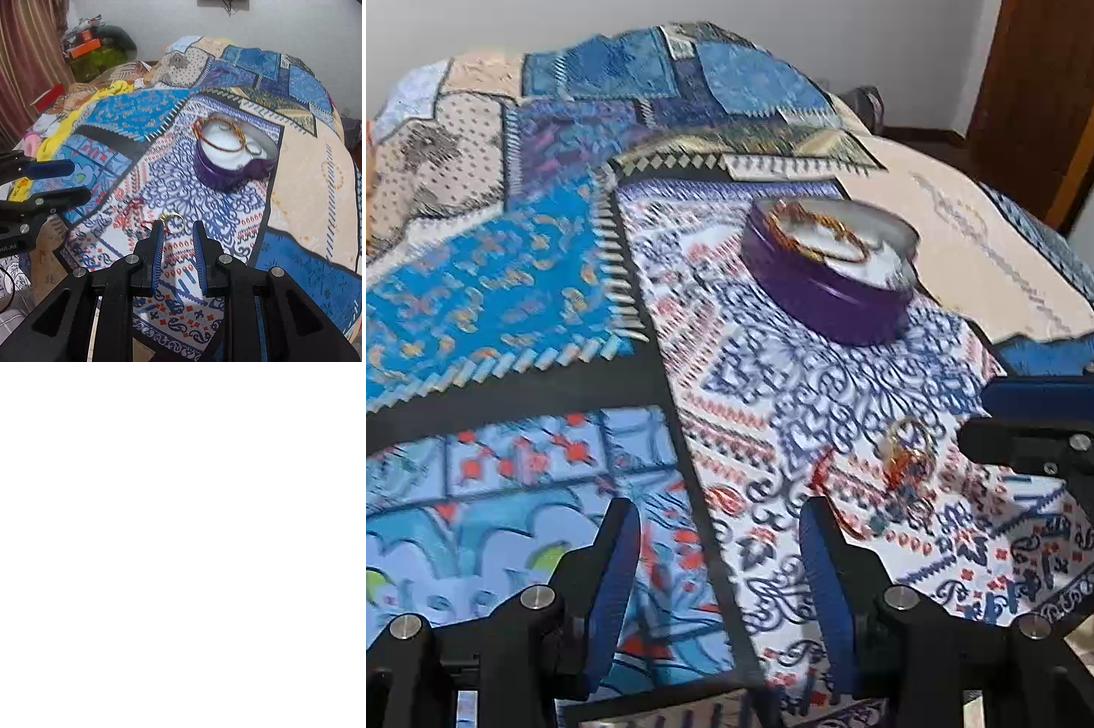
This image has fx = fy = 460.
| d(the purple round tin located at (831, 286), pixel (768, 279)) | 4.0 centimeters. |
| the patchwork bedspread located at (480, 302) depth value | 23.7 centimeters. |
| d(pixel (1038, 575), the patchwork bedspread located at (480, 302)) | 30.4 centimeters. |
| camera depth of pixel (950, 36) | 150.8 centimeters. |
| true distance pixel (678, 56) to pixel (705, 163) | 53.1 centimeters. |
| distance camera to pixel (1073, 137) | 126.1 centimeters. |
